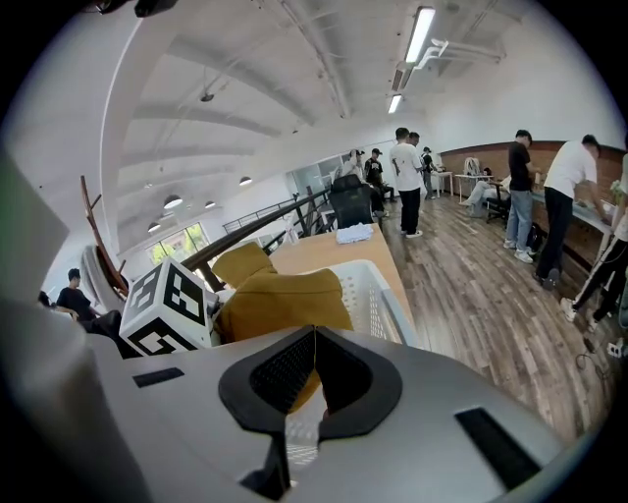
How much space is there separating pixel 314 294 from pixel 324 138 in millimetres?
5922

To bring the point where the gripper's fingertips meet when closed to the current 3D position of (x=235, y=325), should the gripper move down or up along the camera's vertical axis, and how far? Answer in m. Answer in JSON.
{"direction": "down", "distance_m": 0.034}

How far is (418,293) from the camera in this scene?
123.2cm

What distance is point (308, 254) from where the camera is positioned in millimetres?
863

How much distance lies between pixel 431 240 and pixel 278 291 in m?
2.532

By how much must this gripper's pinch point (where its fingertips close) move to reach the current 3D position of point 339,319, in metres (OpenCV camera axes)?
(0.032, 0.017, 0.040)

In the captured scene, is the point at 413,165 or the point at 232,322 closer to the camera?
the point at 232,322

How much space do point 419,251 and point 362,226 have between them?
4.693ft

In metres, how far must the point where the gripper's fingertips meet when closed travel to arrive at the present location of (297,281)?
0.058

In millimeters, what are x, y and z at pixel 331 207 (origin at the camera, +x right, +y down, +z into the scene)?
(254, -720, 2278)

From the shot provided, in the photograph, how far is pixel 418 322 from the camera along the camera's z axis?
98.1 centimetres

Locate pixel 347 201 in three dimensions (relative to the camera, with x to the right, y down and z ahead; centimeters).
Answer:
(39.5, -62.0, 171.1)

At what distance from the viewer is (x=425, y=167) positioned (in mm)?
3312

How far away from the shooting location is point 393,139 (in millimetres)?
4054

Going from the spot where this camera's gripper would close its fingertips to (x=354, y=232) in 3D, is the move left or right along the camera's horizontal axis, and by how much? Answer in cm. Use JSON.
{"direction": "right", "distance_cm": 24.8}

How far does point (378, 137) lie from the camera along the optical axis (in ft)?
13.553

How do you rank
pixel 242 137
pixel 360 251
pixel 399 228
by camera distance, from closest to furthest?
pixel 360 251
pixel 399 228
pixel 242 137

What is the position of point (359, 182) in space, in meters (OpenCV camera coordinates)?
(0.519, -0.828, 1.591)

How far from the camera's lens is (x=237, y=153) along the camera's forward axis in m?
4.221

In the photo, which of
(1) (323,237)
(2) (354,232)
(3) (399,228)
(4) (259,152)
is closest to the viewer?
(2) (354,232)

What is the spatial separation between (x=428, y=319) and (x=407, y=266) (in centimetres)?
79.5

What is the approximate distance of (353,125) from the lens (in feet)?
13.406

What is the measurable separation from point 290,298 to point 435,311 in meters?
1.396

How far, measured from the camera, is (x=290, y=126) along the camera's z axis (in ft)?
13.495

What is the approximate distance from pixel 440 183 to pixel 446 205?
163.7cm

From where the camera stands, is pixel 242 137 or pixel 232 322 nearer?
pixel 232 322
